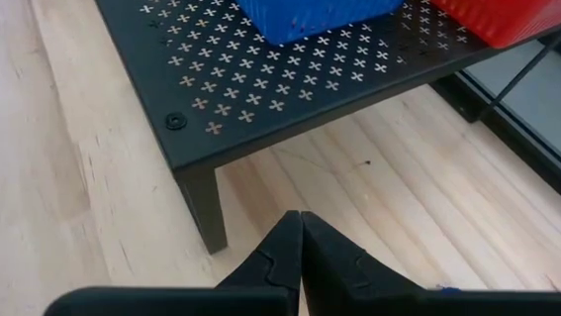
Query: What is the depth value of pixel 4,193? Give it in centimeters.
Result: 25.5 cm
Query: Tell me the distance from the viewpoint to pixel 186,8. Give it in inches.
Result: 7.4 in
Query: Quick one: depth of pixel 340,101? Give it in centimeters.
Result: 15.8 cm
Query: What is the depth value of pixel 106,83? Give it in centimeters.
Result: 33.0 cm
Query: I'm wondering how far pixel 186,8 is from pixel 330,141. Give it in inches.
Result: 7.1 in
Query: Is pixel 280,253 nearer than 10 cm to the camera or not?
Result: Yes
